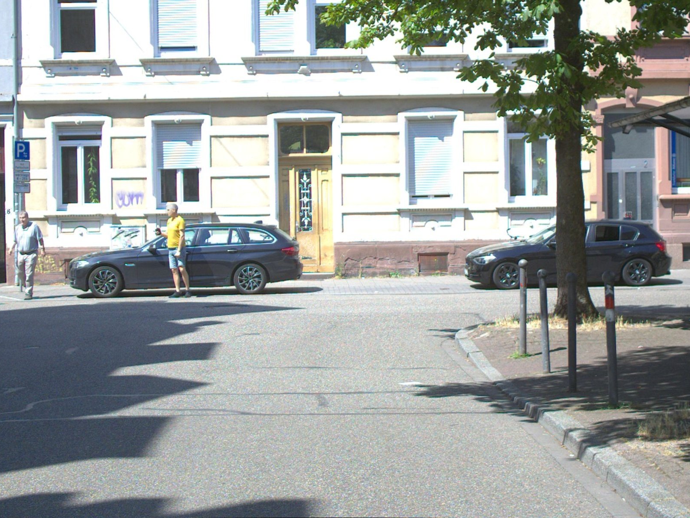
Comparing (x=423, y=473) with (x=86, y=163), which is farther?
(x=86, y=163)

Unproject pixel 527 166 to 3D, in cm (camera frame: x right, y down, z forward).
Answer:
(440, -222, 3573)

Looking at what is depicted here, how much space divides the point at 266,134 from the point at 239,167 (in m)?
1.02

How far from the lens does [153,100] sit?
115 ft

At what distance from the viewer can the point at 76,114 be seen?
34962mm

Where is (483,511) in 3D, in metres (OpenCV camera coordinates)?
(0.75, 1.37, 8.08)

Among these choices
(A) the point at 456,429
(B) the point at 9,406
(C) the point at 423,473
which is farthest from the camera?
(B) the point at 9,406

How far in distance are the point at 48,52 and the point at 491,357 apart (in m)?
21.6

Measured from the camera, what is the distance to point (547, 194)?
3549 cm

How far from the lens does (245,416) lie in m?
11.9

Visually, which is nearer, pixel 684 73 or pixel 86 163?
pixel 684 73

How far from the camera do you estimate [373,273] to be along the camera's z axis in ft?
115

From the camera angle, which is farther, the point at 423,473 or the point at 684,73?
the point at 684,73

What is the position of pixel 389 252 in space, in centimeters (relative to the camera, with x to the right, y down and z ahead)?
(105, -16, 3509)

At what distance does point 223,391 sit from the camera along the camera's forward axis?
13.6 meters

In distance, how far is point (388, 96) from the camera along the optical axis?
35.1 m

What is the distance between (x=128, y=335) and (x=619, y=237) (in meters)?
15.1

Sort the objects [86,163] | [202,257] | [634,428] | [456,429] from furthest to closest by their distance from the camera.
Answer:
[86,163] → [202,257] → [456,429] → [634,428]

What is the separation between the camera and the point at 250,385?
13988 millimetres

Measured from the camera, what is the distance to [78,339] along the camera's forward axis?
19501 millimetres

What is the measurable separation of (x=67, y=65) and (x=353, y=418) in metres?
24.8

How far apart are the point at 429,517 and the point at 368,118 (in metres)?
27.6

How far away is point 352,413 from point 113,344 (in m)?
7.39
